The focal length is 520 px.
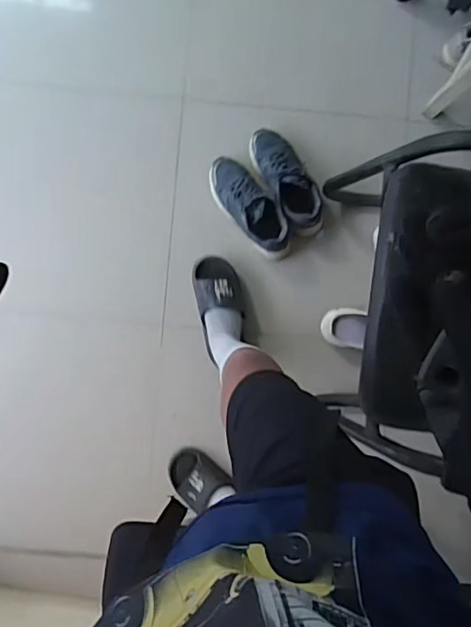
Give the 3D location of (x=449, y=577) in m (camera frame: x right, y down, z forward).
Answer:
(0.180, 0.221, 0.455)

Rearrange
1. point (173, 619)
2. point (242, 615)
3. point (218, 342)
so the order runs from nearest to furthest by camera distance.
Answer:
point (242, 615), point (173, 619), point (218, 342)

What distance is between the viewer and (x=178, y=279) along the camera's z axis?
53.11 inches

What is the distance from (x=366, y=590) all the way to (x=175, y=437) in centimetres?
100.9

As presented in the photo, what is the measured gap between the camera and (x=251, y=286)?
1.387 metres

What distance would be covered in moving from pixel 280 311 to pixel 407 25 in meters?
0.812

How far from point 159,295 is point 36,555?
700mm

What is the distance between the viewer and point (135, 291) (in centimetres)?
134.9

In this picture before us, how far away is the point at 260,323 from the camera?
1.367 m

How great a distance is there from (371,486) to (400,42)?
120.5cm

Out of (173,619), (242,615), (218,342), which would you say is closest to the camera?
(242,615)

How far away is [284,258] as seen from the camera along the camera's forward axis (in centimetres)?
137.1

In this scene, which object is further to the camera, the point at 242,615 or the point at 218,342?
the point at 218,342

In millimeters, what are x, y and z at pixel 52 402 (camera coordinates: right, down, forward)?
(-466, 224, 1334)

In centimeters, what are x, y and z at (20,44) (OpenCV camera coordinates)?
(-57.2, -71.5, 133.1)

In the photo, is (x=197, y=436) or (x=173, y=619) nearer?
(x=173, y=619)

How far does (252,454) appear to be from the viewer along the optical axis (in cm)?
62.4

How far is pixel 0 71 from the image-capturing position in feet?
4.361

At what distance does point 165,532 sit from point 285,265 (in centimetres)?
91.8

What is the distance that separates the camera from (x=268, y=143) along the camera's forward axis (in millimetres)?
1286

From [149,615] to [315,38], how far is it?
137.7 centimetres

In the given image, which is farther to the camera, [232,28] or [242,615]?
[232,28]

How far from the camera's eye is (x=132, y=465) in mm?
1340
